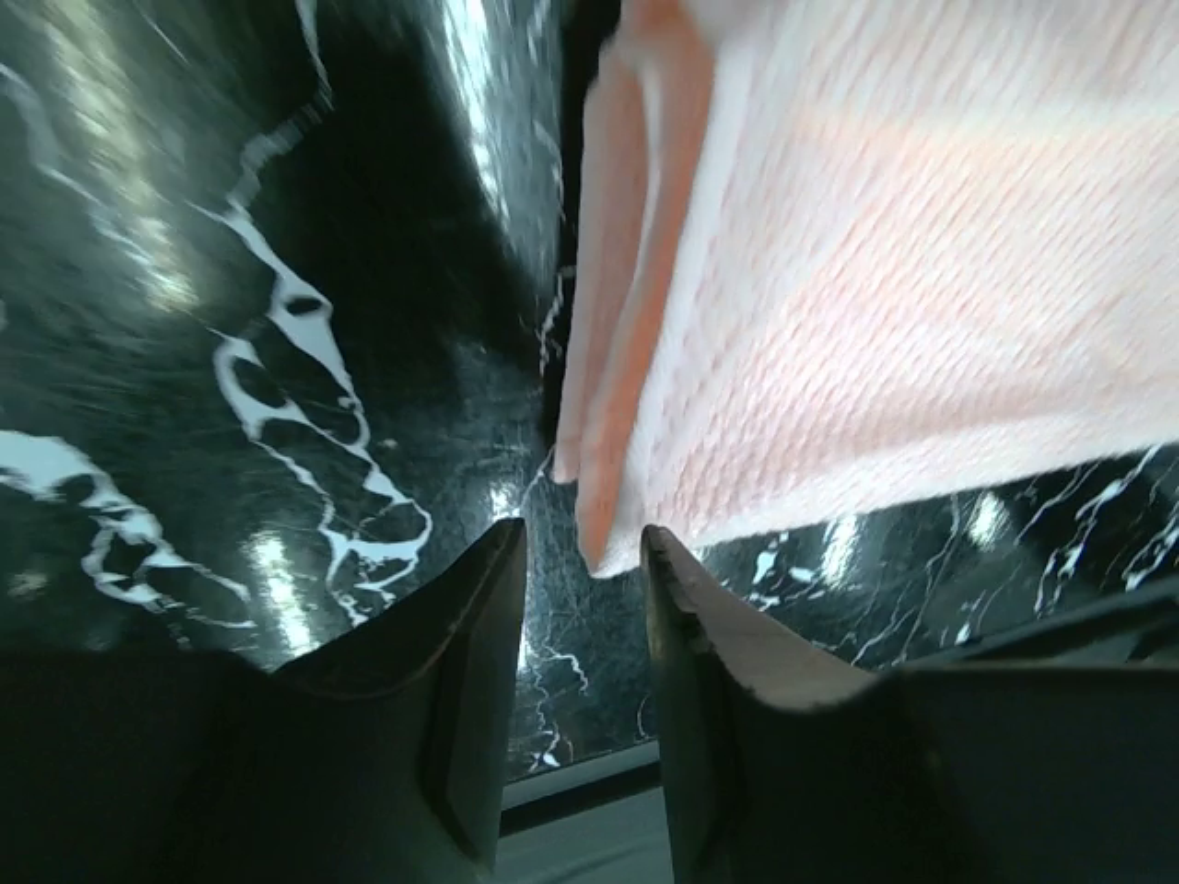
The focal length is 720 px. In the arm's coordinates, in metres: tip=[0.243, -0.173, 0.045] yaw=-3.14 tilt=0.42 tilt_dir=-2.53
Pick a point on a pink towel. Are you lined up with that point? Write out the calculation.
Pink towel: pixel (877, 258)
Spot straight below the gripper: (531, 442)
Gap right in the picture ≈ 0.074 m
Gap up in the picture ≈ 0.046 m
Picture right, in the arm's axes = (cos(yaw), sin(yaw)) = (cos(-3.14), sin(-3.14)) = (-1.000, -0.002)
Picture up, in the arm's axes = (-sin(yaw), cos(yaw)) = (0.002, -1.000)
Move = gap right × picture right + gap up × picture up = 0.074 × (-1.000, -0.002) + 0.046 × (0.002, -1.000) = (-0.074, -0.046) m
New position = tip + move = (0.243, -0.173) + (-0.074, -0.046) = (0.169, -0.219) m
Length of the move = √((-0.074)² + (-0.046)²) = 0.087 m
Lined up (within 0.02 m)? 0.087 ≥ 0.02, so no
